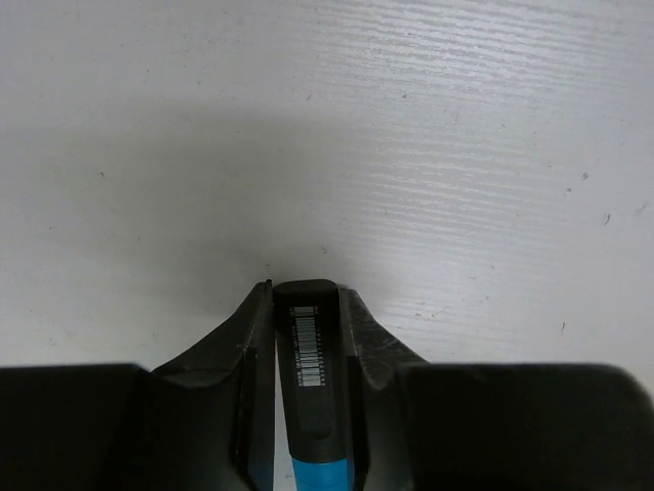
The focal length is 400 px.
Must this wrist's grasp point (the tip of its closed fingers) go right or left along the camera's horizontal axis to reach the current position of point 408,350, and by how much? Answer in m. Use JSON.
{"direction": "right", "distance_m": 0.023}

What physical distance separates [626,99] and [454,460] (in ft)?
0.472

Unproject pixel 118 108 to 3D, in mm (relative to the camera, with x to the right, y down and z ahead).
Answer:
(-68, -46, 128)

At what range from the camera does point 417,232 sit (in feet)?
0.466

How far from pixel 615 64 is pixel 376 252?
0.095m

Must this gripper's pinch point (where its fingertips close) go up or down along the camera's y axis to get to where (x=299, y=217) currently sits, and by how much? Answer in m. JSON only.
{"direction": "up", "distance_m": 0.028}

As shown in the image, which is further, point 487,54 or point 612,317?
point 612,317

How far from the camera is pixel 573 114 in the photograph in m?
0.129

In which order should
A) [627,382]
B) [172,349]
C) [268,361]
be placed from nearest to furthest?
1. [627,382]
2. [268,361]
3. [172,349]

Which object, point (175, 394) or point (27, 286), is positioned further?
point (27, 286)

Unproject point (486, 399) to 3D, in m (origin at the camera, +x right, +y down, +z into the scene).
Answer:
(0.013, 0.012, 0.032)

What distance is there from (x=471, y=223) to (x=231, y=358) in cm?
9.7

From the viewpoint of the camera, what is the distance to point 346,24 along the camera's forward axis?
0.394ft

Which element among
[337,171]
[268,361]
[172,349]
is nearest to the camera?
[268,361]

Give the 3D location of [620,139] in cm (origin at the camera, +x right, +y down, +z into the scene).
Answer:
(9.7, -3.7, 13.1)

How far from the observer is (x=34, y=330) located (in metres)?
0.155

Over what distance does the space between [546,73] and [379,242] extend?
7.5cm

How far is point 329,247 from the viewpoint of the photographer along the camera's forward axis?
0.472ft

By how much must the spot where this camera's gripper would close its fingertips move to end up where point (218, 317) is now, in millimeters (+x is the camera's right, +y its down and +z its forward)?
(-37, 9, 4)

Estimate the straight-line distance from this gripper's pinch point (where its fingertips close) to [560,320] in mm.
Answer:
96

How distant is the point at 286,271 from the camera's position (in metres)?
0.147

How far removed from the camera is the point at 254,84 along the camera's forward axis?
0.126m

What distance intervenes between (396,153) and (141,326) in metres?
0.116

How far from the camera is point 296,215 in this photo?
140 mm

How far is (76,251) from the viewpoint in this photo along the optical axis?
0.144 meters

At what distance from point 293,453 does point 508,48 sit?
154 millimetres

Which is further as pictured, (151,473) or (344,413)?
(344,413)
